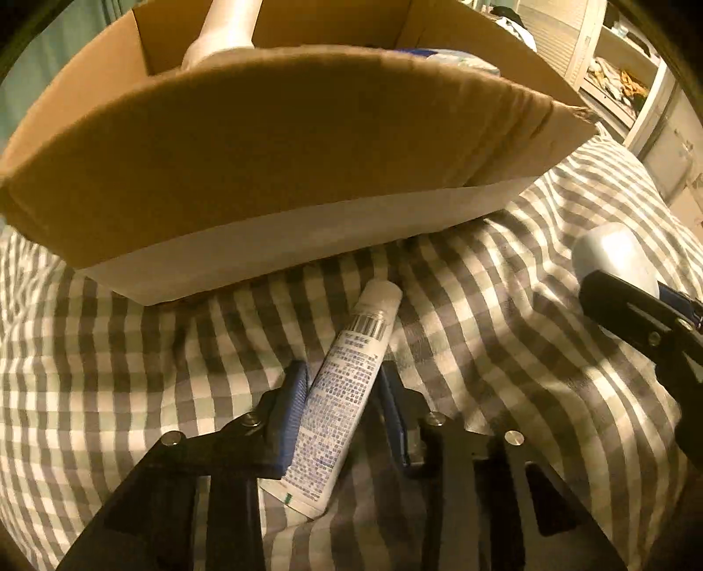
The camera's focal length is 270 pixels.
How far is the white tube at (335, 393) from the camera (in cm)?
10.9
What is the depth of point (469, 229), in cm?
13.6
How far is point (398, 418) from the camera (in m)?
0.08
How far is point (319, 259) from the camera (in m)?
0.14
